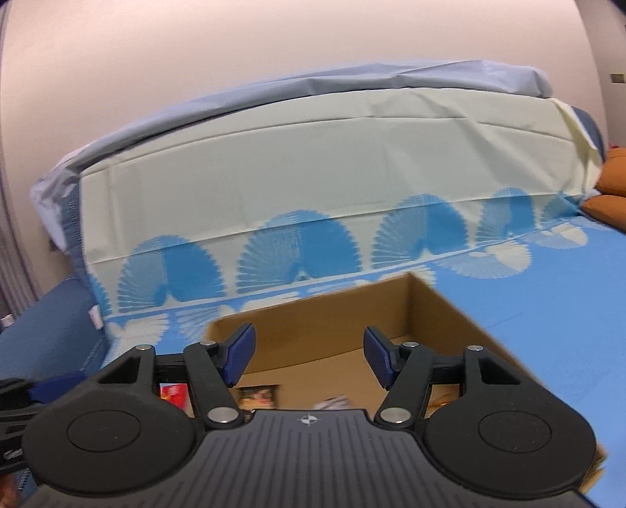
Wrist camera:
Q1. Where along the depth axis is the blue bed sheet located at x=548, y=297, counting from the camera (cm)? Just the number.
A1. 41

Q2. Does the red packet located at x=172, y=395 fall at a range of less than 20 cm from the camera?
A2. Nope.

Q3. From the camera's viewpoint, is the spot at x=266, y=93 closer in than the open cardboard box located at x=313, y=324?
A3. Nope.

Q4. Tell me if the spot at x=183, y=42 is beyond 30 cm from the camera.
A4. Yep.

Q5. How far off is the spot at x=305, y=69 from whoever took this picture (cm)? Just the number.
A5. 65

